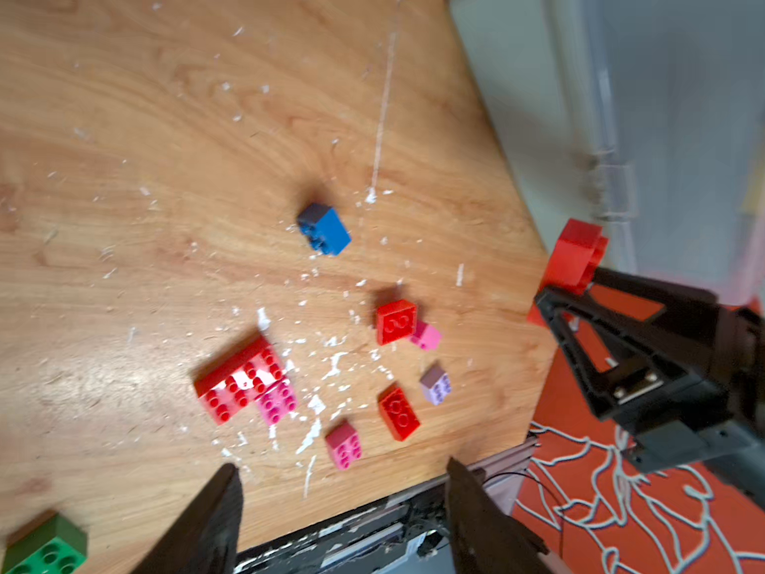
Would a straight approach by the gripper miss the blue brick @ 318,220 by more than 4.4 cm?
no
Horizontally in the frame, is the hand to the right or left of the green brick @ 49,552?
right
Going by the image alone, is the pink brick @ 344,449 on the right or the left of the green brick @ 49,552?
right
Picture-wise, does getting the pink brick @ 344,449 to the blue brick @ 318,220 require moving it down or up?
up
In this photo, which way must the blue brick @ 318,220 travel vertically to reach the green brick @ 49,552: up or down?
down
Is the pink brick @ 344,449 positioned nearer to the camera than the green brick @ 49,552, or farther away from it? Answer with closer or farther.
farther
